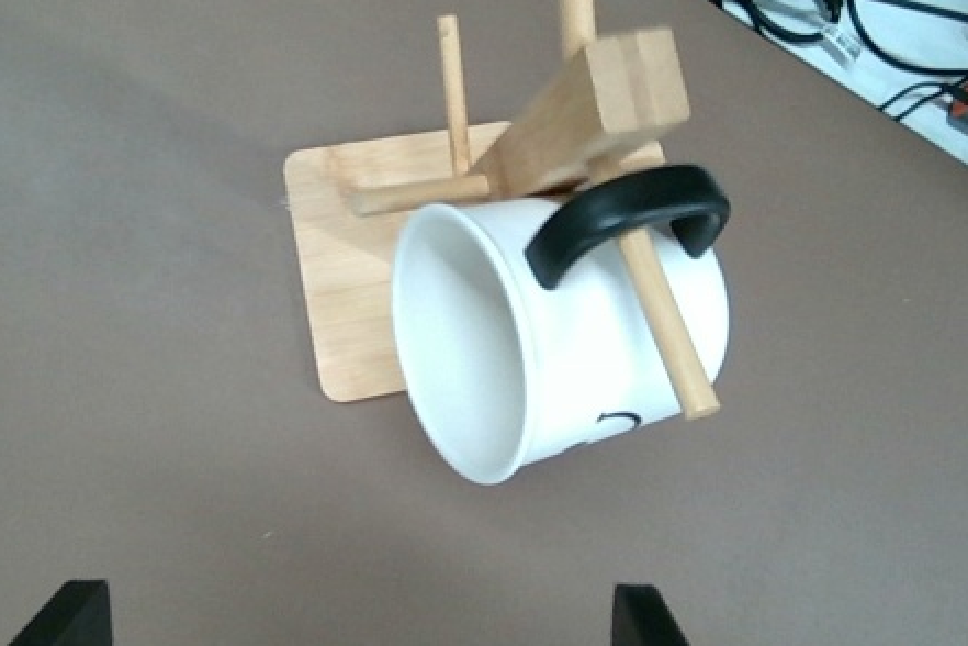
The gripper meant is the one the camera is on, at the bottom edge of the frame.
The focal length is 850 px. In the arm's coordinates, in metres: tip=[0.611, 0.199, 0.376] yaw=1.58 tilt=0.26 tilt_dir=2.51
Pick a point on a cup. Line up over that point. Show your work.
Cup: pixel (563, 343)
Going straight down, the gripper lands at: (309, 479)
Error right in the image ≈ 0.068 m
Error up in the image ≈ 0.060 m
Image right, in the arm's axes = (cos(yaw), sin(yaw)) = (cos(1.58), sin(1.58)) = (-0.009, 1.000)
Image up, in the arm's axes = (-sin(yaw), cos(yaw)) = (-1.000, -0.009)
Move = error right · image right + error up · image up = 0.068 · (-0.009, 1.000) + 0.060 · (-1.000, -0.009) = (-0.061, 0.067) m
New position = tip + move = (0.611, 0.199) + (-0.061, 0.067) = (0.550, 0.266) m
Length of the move = √((-0.061)² + 0.067²) = 0.091 m
Lined up already (within 0.02 m)? 0.091 ≥ 0.02, so no
